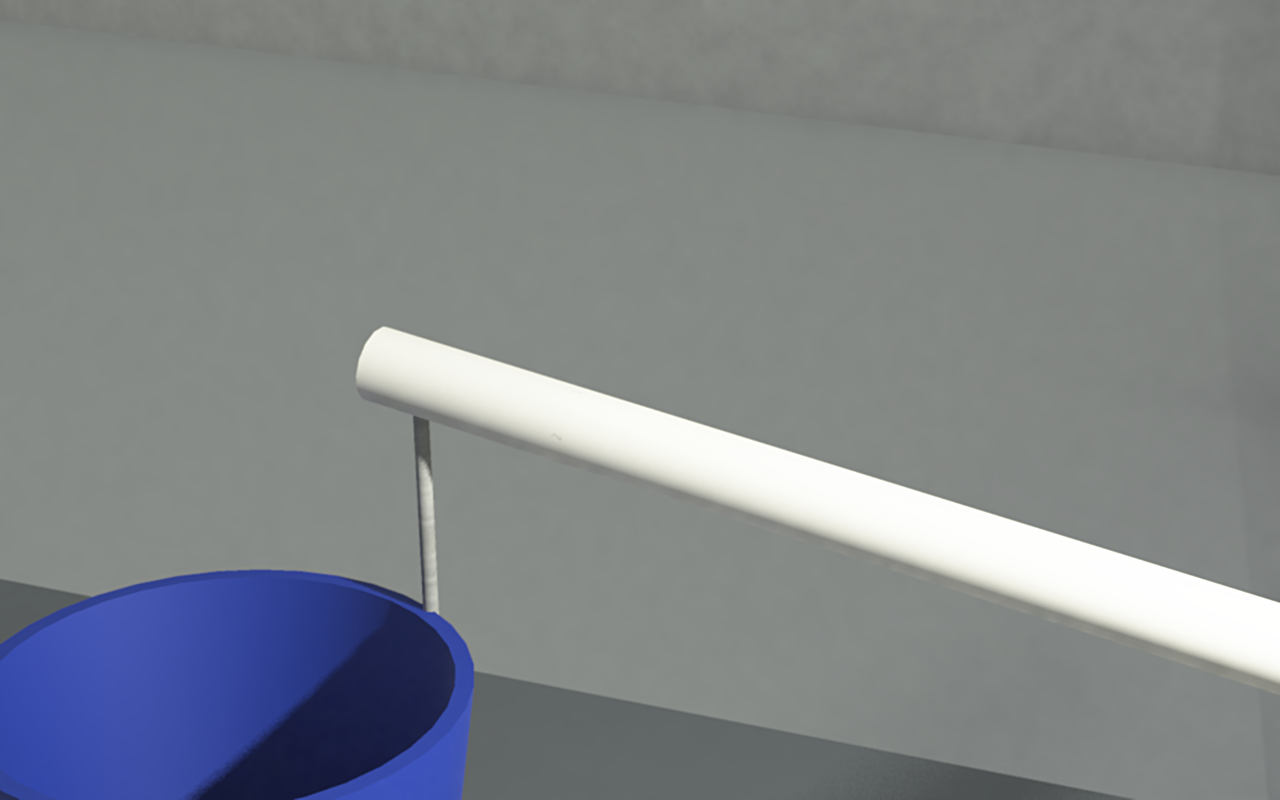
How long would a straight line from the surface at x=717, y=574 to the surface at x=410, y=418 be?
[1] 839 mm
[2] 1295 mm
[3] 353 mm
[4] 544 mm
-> 4
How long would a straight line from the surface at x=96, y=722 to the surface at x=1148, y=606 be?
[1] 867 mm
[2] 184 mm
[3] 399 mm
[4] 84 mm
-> 2
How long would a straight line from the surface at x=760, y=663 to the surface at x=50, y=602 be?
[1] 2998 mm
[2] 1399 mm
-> 2
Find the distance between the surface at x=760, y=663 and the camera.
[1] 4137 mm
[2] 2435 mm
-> 2
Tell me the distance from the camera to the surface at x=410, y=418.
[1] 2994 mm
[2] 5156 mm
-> 1
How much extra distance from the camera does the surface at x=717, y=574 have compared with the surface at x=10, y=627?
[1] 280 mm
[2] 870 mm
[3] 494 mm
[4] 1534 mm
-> 4
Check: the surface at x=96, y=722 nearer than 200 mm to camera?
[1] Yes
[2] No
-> 2
